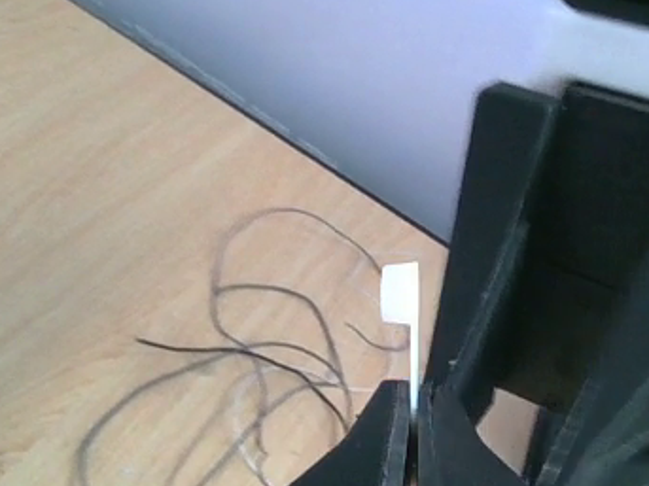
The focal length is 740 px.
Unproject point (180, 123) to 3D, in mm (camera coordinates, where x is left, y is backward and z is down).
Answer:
(138, -760, -115)

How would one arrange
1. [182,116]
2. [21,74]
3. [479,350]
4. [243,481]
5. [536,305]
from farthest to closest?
1. [182,116]
2. [21,74]
3. [243,481]
4. [536,305]
5. [479,350]

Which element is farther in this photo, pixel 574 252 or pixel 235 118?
pixel 235 118

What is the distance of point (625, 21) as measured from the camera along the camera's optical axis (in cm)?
18.0

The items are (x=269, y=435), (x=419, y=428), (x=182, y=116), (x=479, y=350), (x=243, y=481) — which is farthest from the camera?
(x=182, y=116)

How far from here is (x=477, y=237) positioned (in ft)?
0.644

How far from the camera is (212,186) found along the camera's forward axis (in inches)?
28.18

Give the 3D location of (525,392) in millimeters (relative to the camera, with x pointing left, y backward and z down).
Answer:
(-66, -234, 49)

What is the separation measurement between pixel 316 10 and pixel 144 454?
49.1 cm

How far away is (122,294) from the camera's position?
0.589m

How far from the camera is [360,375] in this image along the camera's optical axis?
2.045ft

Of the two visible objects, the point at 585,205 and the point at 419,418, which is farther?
the point at 585,205

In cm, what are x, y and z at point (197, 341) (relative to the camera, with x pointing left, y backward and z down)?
(9.7, -58.6, 7.7)

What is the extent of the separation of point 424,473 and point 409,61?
72.5 centimetres

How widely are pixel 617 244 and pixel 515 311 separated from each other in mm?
36

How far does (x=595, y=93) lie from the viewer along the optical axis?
0.617 ft

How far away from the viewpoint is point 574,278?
0.207m

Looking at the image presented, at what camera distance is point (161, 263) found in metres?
0.625

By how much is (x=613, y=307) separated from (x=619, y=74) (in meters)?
0.064

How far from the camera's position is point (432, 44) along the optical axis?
2.496ft

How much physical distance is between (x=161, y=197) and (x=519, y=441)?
0.386m

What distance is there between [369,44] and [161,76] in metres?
0.216

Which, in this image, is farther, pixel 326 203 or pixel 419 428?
pixel 326 203
